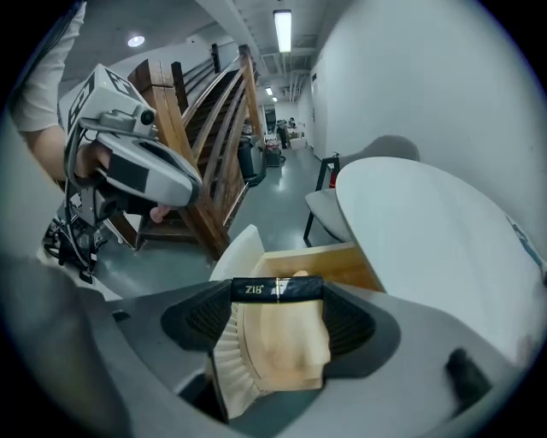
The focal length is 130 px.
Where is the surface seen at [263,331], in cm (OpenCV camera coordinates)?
(-2.8, 23.6, 21.8)

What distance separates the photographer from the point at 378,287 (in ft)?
0.235

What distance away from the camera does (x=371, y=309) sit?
0.042 m

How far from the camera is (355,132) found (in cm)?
107.1

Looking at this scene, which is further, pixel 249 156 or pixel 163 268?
pixel 249 156

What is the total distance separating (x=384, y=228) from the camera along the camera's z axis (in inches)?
4.14

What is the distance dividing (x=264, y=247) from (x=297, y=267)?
831 millimetres

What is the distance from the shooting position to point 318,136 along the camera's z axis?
247.3 cm

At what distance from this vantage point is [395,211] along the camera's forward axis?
0.121 metres

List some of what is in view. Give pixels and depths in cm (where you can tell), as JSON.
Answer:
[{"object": "makeup tube", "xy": [257, 290], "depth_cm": 9.0}, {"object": "ceiling strip lamp", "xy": [282, 30]}]

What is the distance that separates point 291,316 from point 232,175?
1473 millimetres

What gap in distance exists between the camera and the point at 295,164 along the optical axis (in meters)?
2.665

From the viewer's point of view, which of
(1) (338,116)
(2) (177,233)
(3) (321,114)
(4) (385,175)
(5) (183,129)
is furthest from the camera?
(3) (321,114)

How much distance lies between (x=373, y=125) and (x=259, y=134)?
6.467ft

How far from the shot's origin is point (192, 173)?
0.104 meters

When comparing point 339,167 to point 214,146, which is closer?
point 339,167

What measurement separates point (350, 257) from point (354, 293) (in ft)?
0.780

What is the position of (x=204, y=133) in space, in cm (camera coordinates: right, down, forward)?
(-49.9, -58.3, 73.1)
